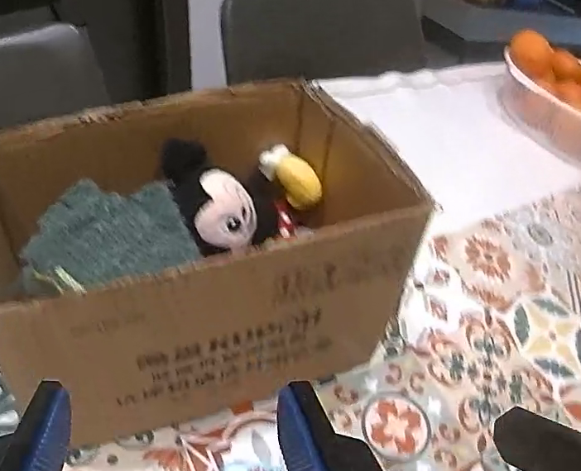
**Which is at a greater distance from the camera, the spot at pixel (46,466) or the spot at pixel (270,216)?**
The spot at pixel (270,216)

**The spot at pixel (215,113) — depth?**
Roughly 33.2 cm

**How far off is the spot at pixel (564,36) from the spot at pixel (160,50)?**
Roughly 268.5 cm

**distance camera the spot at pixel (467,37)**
Roughly 247.8 cm

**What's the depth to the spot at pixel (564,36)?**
Roughly 279.1 cm

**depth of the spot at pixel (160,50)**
Roughly 144.3 cm

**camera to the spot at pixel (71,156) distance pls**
Roughly 30.1 cm

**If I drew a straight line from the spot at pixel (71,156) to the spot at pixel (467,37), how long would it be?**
Roughly 264.4 cm

